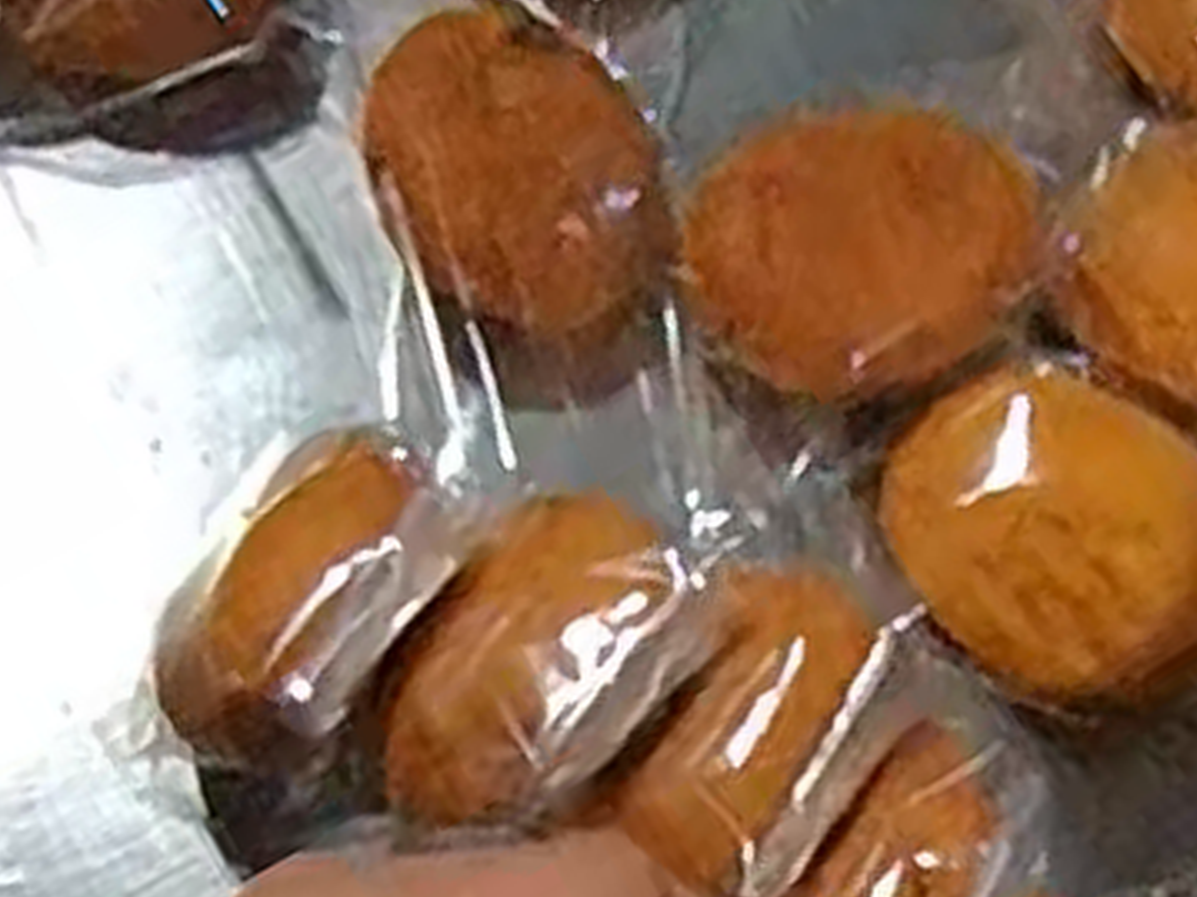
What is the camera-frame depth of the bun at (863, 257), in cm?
54.9
